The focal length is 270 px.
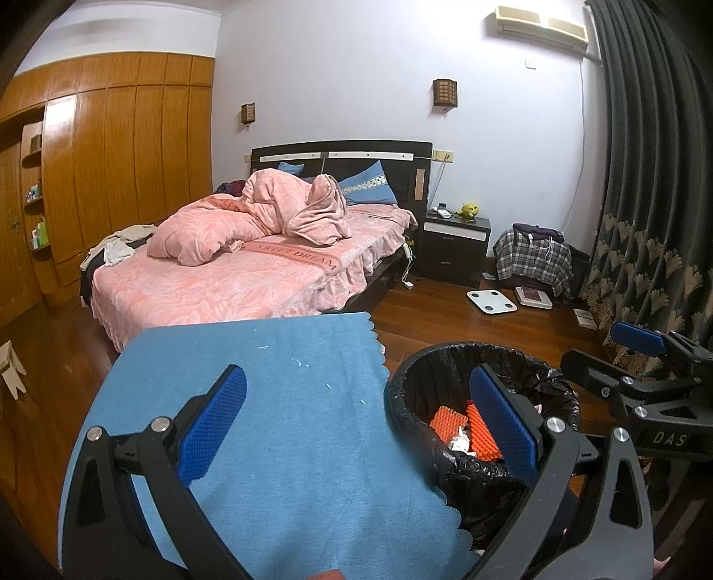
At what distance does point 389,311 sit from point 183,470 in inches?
62.31

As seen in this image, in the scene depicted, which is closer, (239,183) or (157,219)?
(239,183)

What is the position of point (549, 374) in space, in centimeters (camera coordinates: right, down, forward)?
(36.3, 15.5, 41.4)

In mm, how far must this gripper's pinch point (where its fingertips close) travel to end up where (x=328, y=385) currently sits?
328

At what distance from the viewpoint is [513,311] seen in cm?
161.9

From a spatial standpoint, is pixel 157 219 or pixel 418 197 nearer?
pixel 418 197

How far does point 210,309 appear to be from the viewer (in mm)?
715

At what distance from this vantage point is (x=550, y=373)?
16.29 inches

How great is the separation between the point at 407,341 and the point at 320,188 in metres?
0.862

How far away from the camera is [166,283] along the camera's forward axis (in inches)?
33.02

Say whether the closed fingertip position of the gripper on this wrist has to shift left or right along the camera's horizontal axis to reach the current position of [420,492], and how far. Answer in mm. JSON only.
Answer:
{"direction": "right", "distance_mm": 75}

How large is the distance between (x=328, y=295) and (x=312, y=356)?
23.60 inches

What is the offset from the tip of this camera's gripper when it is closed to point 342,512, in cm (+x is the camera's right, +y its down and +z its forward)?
(-1.9, 21.7, 11.1)

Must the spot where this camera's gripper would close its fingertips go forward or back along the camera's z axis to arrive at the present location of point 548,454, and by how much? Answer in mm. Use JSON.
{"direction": "back", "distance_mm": 75}

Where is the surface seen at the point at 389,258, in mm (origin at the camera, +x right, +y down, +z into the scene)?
(185, -209, 1659)

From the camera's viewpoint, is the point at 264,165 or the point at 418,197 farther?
the point at 264,165

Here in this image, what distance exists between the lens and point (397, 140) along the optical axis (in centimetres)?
204.3

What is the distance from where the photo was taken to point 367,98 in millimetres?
1978

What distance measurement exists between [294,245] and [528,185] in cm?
182.2

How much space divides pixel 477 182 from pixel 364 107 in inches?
46.18

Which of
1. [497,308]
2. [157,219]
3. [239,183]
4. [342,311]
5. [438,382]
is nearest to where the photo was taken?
[438,382]

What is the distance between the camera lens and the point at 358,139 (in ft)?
7.050

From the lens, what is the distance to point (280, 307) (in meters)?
0.835

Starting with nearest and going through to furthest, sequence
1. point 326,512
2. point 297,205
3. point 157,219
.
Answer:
point 326,512 → point 297,205 → point 157,219

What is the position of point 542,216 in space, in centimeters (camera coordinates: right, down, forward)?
(146.9, -61.9, 178.1)

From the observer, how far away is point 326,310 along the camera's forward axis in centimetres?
107.2

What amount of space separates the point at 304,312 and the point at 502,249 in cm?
157.3
